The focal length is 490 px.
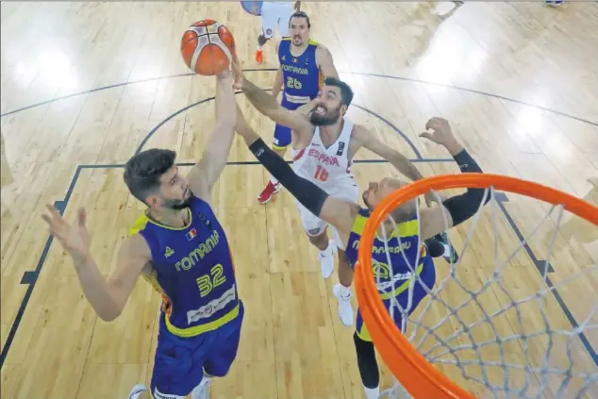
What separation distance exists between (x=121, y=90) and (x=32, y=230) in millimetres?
3113

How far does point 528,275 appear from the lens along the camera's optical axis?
4.45 m

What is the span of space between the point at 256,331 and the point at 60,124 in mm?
4159

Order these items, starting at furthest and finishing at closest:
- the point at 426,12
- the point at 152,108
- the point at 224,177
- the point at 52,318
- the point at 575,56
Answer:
the point at 426,12
the point at 575,56
the point at 152,108
the point at 224,177
the point at 52,318

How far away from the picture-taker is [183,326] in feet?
8.84

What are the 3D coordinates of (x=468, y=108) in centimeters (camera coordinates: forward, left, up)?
(705, -243, 130)

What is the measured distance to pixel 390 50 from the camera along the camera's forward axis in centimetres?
874

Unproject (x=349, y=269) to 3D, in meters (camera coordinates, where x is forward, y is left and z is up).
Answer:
(3.93, -0.40, -0.56)

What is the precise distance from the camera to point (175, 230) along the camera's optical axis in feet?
7.98

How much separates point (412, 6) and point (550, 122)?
515 cm

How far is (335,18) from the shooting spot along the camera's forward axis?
998 cm

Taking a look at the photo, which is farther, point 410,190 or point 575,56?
point 575,56

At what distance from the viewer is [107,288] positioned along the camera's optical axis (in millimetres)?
2041

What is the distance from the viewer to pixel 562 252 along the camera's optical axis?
4.75 m

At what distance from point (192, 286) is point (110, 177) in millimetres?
3347

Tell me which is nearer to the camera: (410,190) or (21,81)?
(410,190)

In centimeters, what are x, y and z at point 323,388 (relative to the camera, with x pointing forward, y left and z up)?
(355, -17, -137)

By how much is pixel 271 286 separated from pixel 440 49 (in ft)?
20.6

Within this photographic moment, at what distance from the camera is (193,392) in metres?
3.19

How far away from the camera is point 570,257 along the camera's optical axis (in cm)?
469

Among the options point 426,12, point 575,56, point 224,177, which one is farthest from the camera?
point 426,12

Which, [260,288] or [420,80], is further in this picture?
[420,80]

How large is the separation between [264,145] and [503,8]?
9553mm
